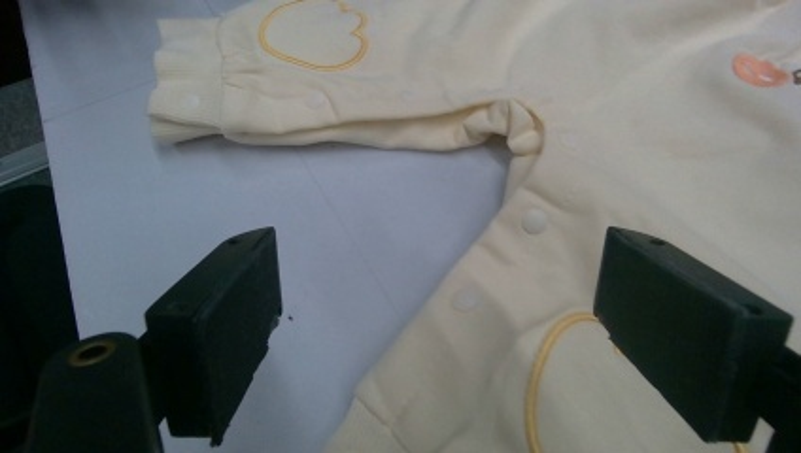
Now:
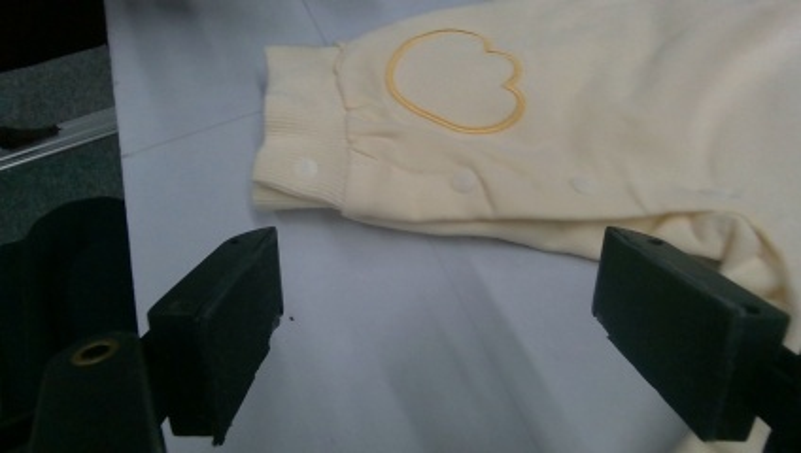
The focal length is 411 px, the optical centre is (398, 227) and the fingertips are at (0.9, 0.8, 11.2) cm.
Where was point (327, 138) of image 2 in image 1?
[207, 79]
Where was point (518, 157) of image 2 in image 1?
[360, 81]
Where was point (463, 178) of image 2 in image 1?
[315, 97]
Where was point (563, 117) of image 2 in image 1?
[398, 52]
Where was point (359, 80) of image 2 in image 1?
[235, 36]
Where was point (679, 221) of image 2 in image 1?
[480, 112]
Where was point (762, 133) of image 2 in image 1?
[546, 48]
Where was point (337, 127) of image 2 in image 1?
[215, 70]
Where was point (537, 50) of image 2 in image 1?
[381, 6]
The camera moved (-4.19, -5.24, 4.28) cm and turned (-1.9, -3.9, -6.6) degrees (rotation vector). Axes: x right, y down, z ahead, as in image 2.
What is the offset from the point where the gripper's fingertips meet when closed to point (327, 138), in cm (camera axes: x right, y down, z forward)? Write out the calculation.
Match in image 1: (207, 79)
Lens distortion: small
Corrected for the turn = (207, 79) rotated by (1.9, 3.9, 6.6) degrees = (256, 49)
Disparity in y = 49 - 138 = -89 px
Pixels from centre = 49 - 227 = -178 px
Depth = (focal length * move down - pixels from centre * move ahead) / disparity = (411 * (-5.24) - (-178) * 4.28) / (-89) = (-2153.64 - (-761.84)) / (-89) = -1391.8 / (-89) = 15.6 cm
Right of the camera = (x - centre x) * depth / focal length = (327 - 398) * 15.6 / 411 = -2.7 cm
Down from the camera = (y - centre y) * depth / focal length = (138 - 227) * 15.6 / 411 = -3.4 cm
Offset = (right, down, depth) - fingertips = (-2.7, -3.4, 15.6) - (0.9, 0.8, 11.2) = (-3.6, -4.2, 4.4) cm
Is that point where the fingertips would close? no
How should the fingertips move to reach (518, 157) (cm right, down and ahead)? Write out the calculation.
Match in image 1: (360, 81)
Lens distortion: small
Corrected for the turn = (360, 81) rotated by (1.9, 3.9, 6.6) degrees = (406, 64)
Disparity in x = 406 - 518 = -112 px
Pixels from centre = 406 - 398 = 8 px
Depth = (focal length * move right - pixels from centre * move ahead) / disparity = (411 * (-4.19) - 8 * 4.28) / (-112) = (-1722.09 - 34.24) / (-112) = -1756.33 / (-112) = 15.7 cm
Right of the camera = (x - centre x) * depth / focal length = (518 - 398) * 15.7 / 411 = 4.6 cm
Down from the camera = (y - centre y) * depth / focal length = (157 - 227) * 15.7 / 411 = -2.7 cm
Offset = (right, down, depth) - fingertips = (4.6, -2.7, 15.7) - (0.9, 0.8, 11.2) = (3.7, -3.5, 4.5) cm
Is that point where the fingertips would close? no
